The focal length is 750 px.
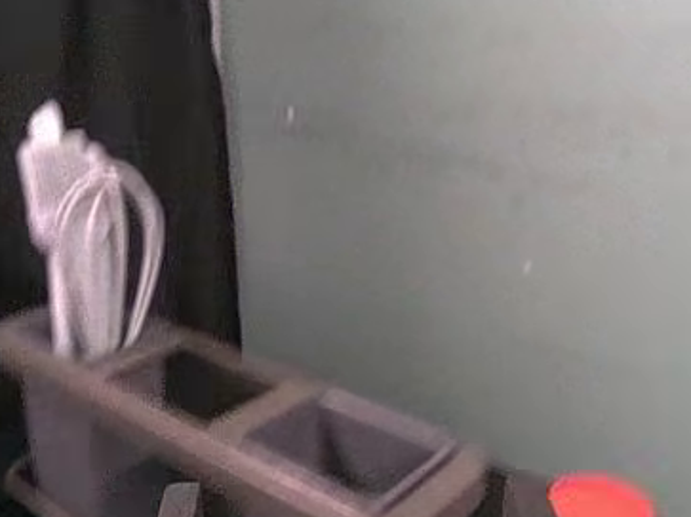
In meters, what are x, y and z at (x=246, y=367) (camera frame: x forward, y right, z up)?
(0.320, -0.042, -0.046)

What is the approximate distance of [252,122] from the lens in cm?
97.5

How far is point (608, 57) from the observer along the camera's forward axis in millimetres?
697

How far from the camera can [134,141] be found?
0.948 metres

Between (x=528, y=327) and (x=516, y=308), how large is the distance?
23 millimetres

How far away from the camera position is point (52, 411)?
1.125ft

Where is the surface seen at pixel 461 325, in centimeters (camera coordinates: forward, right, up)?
(86.9, 13.1, -7.6)

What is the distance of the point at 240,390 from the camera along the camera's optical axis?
31.1 cm

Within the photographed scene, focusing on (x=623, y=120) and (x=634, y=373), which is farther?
(x=634, y=373)

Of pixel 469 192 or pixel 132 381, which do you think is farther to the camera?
pixel 469 192

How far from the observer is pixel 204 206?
990mm

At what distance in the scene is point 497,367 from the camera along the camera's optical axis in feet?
2.812

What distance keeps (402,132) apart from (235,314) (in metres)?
0.385

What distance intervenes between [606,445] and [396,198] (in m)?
0.347

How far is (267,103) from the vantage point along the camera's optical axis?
0.951m

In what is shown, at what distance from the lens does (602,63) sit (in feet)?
2.302

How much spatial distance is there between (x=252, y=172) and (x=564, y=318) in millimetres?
444

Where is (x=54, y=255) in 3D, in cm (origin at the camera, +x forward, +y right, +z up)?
(36.0, -14.3, 0.1)

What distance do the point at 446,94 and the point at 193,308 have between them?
0.466 m

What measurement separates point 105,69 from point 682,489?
795mm

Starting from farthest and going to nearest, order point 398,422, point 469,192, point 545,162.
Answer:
point 469,192 → point 545,162 → point 398,422

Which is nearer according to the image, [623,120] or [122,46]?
[623,120]

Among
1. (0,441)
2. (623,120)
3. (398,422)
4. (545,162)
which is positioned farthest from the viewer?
(545,162)
